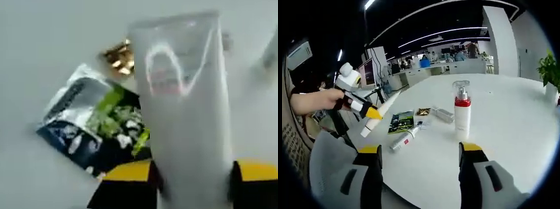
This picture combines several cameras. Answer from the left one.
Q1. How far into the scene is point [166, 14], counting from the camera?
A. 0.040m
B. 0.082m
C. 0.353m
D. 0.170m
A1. C

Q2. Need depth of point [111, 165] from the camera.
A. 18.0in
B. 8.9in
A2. B

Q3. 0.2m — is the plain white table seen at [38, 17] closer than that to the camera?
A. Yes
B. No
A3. B

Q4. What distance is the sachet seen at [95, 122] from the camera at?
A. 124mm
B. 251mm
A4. B

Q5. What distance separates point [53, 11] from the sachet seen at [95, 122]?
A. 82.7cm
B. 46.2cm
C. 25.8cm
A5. C

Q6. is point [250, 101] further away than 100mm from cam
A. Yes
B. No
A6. A

